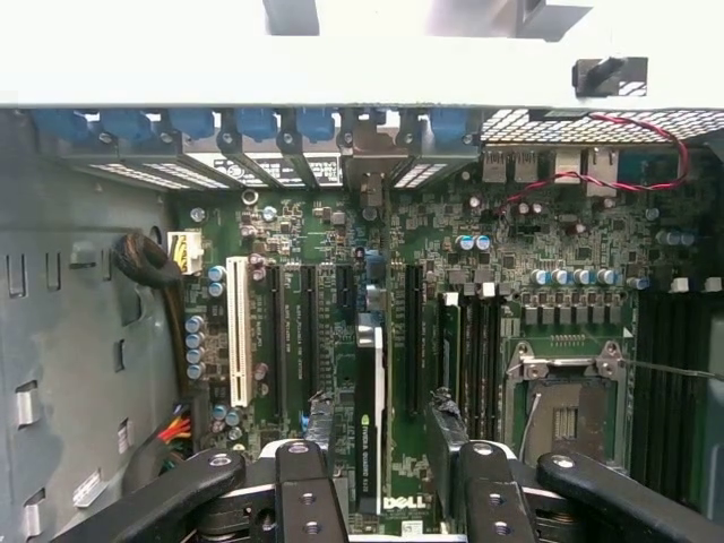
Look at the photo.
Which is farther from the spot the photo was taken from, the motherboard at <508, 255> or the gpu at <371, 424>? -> The motherboard
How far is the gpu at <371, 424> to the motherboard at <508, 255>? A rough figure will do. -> About 13 cm
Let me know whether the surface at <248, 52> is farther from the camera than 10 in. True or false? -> False
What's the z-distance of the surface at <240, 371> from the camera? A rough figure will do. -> About 25 cm
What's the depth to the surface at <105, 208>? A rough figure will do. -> About 19 cm
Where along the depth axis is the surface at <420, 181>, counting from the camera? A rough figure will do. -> About 22 cm
